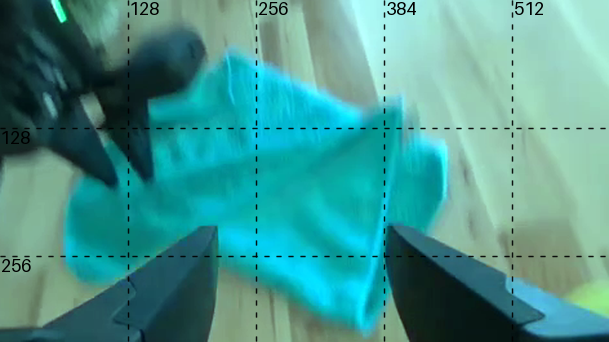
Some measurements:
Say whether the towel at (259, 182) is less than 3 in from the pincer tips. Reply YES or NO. NO
